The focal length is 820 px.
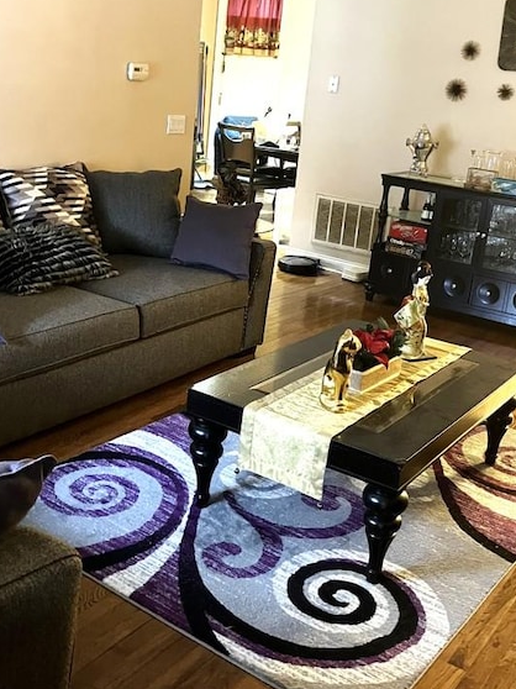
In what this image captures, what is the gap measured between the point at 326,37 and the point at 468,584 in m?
4.54

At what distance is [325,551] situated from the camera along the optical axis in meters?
2.59

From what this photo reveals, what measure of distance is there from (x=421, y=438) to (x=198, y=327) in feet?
5.06

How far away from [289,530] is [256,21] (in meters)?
7.64

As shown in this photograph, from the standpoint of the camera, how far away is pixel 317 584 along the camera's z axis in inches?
95.2

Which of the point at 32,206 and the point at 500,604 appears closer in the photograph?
the point at 500,604

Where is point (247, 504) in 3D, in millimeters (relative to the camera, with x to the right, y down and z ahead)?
(-36, 537, 2805)

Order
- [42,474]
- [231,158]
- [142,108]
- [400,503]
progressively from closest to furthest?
[42,474]
[400,503]
[142,108]
[231,158]

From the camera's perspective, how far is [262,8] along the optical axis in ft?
29.4

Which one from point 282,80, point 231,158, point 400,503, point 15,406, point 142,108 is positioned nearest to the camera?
point 400,503

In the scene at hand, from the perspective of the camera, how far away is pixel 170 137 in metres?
4.75

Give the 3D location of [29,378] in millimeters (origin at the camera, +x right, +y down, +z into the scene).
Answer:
(-815, 119, 2925)

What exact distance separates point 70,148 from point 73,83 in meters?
0.33

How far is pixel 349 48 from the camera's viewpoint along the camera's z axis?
5.83m

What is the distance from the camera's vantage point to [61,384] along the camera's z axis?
10.1 ft

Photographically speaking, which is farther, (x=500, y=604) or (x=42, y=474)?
(x=500, y=604)

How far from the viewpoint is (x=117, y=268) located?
12.4 ft

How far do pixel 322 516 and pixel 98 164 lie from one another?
2.41 meters

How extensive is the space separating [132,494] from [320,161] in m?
3.98

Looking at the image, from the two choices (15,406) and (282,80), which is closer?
(15,406)

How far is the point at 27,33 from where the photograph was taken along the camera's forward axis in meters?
3.72

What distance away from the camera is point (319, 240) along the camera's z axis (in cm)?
631

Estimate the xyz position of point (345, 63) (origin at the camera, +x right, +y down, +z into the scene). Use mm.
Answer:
(638, -2056, 5881)
